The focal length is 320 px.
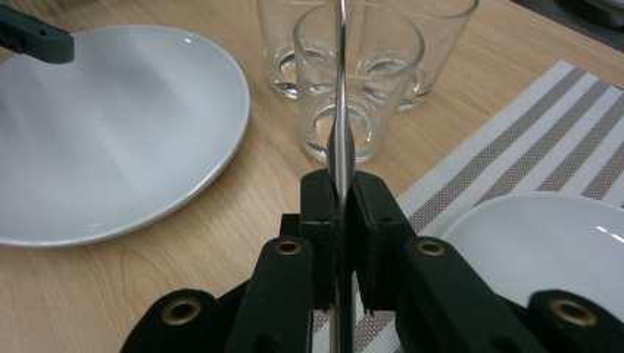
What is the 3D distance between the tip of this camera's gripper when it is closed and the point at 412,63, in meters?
0.10

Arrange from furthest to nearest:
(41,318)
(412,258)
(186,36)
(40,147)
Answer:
1. (186,36)
2. (40,147)
3. (41,318)
4. (412,258)

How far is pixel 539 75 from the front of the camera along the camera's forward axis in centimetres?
29.7

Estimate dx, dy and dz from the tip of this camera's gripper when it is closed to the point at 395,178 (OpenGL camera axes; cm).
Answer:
(5.1, 0.7, -11.4)

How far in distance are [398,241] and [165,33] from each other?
28.2 cm

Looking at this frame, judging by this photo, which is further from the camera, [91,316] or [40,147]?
[40,147]

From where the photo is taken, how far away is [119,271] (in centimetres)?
18.3

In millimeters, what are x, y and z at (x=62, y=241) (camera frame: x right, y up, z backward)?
(-129, -34, -165)

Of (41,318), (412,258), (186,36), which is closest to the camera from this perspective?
(412,258)

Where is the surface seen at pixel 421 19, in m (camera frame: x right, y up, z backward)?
(0.067, 0.094, -0.190)

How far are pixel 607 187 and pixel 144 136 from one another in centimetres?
33.6

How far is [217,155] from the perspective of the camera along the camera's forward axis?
20.6 cm

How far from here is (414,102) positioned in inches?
10.38

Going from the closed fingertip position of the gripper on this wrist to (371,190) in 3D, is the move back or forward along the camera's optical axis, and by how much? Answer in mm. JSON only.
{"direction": "back", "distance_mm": 21}

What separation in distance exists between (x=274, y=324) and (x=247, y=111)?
0.618 feet

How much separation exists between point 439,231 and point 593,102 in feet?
0.69

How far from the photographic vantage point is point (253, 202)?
21.2cm

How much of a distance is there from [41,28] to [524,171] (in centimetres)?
32.3

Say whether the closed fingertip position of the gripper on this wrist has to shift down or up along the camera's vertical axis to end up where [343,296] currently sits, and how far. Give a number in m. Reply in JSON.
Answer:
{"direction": "down", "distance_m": 0.024}

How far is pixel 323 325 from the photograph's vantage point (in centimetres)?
17.1

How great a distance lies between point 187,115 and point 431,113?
0.20 m

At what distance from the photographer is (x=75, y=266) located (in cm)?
18.4

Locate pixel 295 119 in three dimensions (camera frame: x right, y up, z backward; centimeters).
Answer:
(-1.2, 4.5, -25.3)

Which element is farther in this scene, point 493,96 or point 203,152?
point 493,96

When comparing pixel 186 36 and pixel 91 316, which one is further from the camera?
pixel 186 36

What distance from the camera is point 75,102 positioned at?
9.58 inches

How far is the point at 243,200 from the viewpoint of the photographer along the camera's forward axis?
0.21m
